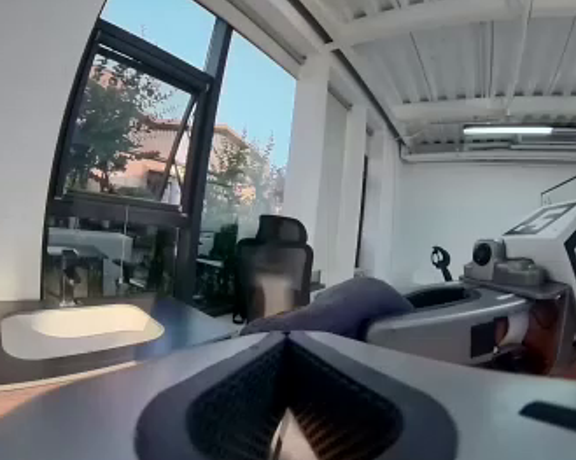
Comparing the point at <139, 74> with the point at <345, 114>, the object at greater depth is the point at <345, 114>.
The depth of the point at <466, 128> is 3.08 meters.
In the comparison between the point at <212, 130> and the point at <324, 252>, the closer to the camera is the point at <212, 130>.
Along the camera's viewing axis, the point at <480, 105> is 2.79 meters out.
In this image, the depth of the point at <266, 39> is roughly 1.80 meters.
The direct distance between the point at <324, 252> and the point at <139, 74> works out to 2.37 meters.
